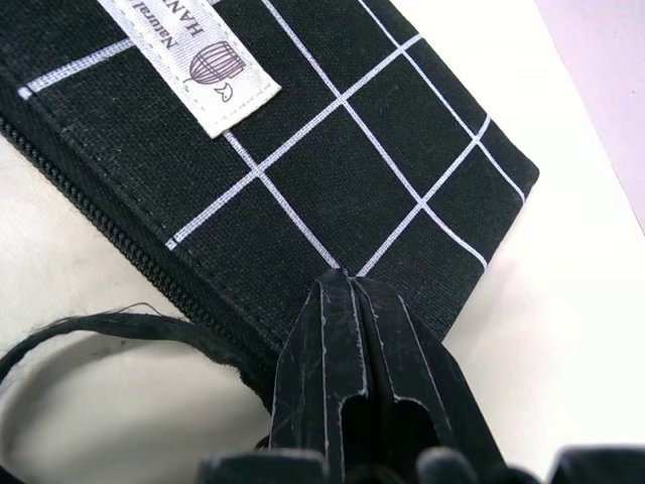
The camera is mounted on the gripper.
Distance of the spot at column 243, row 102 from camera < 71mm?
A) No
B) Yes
A) No

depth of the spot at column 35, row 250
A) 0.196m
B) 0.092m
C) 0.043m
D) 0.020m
B) 0.092m

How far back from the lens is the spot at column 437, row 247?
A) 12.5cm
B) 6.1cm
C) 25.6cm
A) 12.5cm

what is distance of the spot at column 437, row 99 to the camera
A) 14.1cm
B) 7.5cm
A) 14.1cm

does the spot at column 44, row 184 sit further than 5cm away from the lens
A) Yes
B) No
A) Yes

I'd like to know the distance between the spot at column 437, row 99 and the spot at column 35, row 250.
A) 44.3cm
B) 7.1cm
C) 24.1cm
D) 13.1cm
D) 13.1cm

